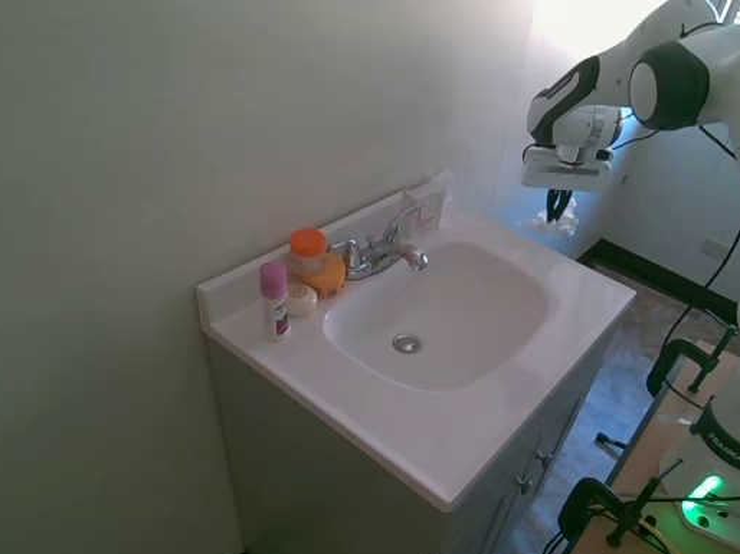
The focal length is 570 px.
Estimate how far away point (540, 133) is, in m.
1.063
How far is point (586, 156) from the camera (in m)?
1.194
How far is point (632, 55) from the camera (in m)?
0.837
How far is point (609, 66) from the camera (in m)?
0.878
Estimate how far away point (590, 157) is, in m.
1.201
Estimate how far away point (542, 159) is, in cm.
121.5
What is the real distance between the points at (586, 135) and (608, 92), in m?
0.172
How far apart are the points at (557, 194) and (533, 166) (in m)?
0.098
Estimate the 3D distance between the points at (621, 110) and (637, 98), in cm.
18.5
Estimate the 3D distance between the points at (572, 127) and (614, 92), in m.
0.164
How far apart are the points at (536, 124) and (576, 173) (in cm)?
21.9
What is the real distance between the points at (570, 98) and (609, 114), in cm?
14.0
